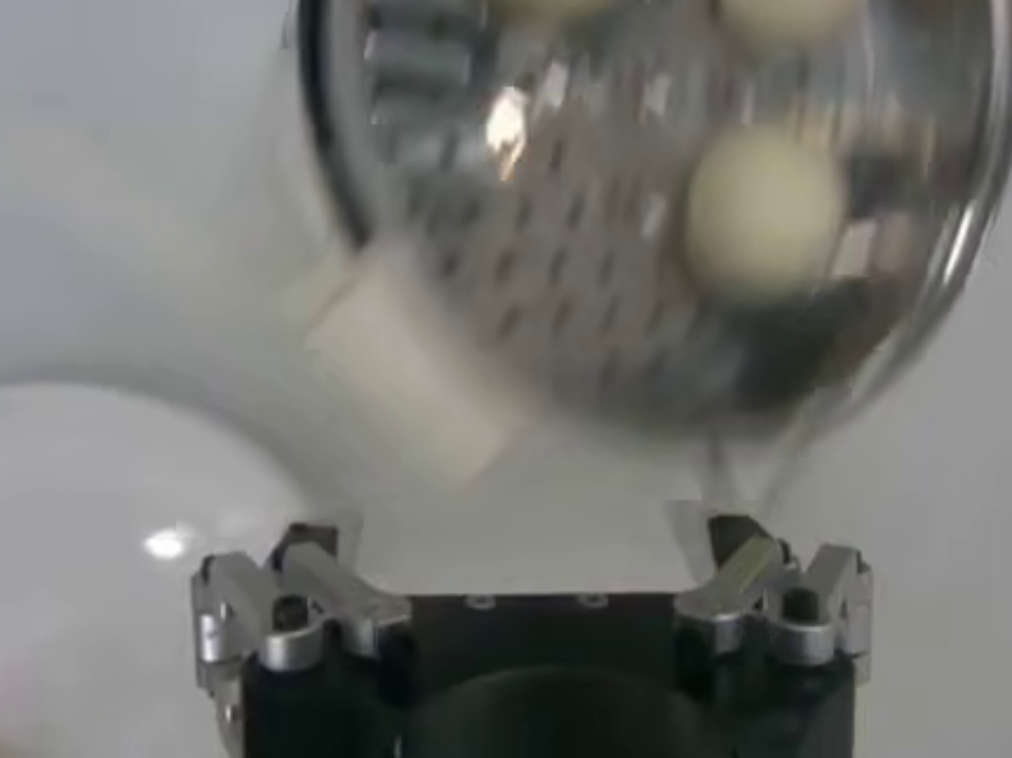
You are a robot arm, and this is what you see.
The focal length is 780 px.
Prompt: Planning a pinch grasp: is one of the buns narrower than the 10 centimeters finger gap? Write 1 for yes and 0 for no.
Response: 1

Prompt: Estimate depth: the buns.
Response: 31.8 centimeters

